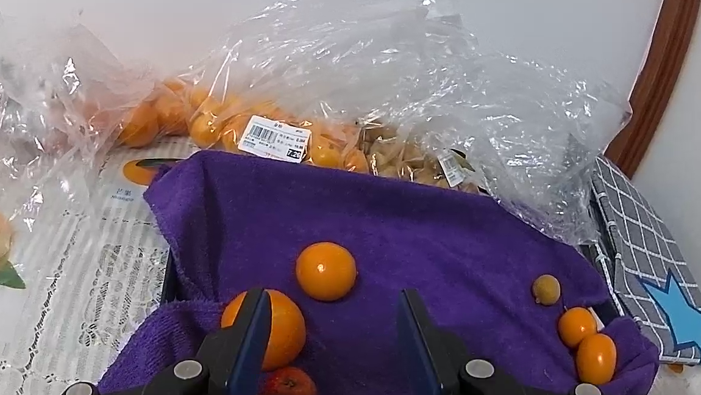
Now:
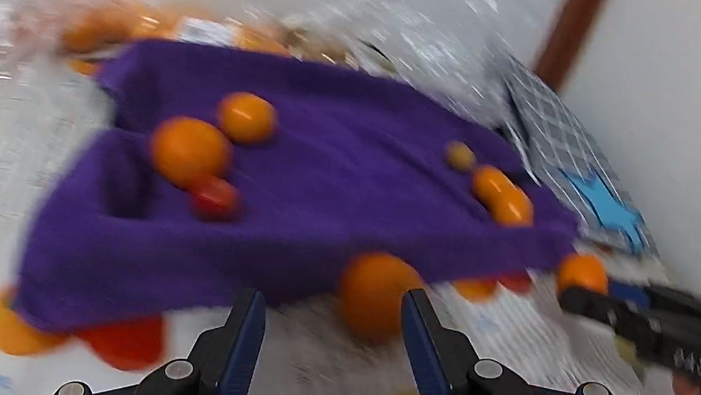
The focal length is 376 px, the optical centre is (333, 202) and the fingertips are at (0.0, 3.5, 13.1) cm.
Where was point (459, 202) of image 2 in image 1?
[544, 350]
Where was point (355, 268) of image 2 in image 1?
out of view
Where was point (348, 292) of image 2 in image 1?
out of view
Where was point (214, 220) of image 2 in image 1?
out of view
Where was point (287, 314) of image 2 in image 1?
out of view
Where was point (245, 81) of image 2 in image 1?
[320, 205]
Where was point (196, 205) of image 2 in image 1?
out of view
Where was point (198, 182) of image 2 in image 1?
[270, 372]
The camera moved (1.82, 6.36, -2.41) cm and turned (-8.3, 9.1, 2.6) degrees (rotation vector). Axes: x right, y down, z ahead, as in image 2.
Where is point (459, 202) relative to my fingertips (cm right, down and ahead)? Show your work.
In image 1: (544, 350)
Lens distortion: too large to triangulate
Depth ≈ 28.5 cm
Right of the camera ≈ 9.9 cm
Down from the camera ≈ 0.0 cm
From the fingertips = (right, down, depth) - fingertips = (9.9, 0.0, 28.5) - (0.0, 3.5, 13.1) = (9.9, -3.5, 15.4) cm
Between the fingers? no
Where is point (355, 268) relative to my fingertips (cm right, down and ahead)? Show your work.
In image 1: out of view, so can't triangulate
Depth ≈ 16.3 cm
Right of the camera = (x - centre x) × depth / focal length = (355 - 333) × 16.3 / 376 = 1.0 cm
Down from the camera = (y - centre y) × depth / focal length = (268 - 202) × 16.3 / 376 = 2.9 cm
From the fingertips = (right, down, depth) - fingertips = (1.0, 2.9, 16.3) - (0.0, 3.5, 13.1) = (1.0, -0.6, 3.2) cm
Between the fingers? no
